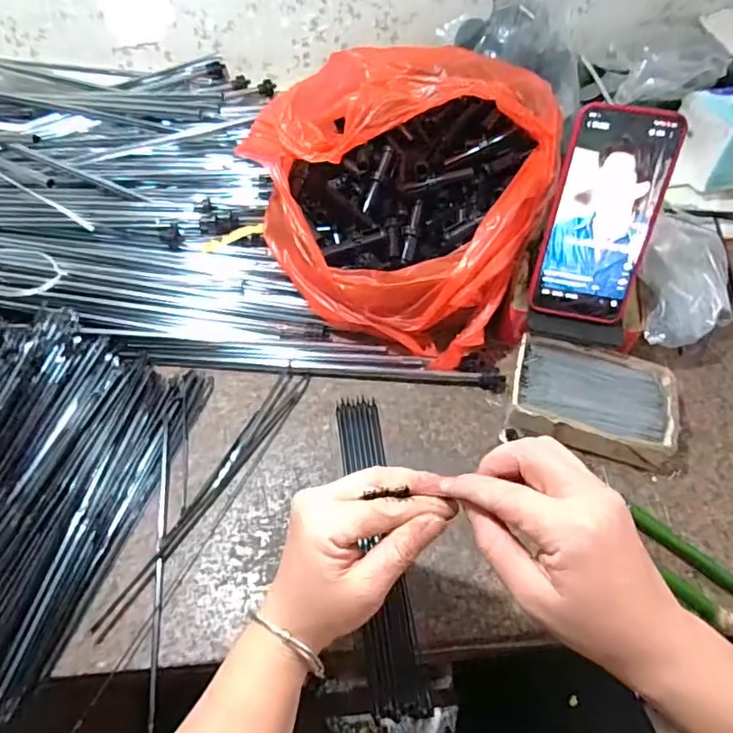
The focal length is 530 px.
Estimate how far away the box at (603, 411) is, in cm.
45.1
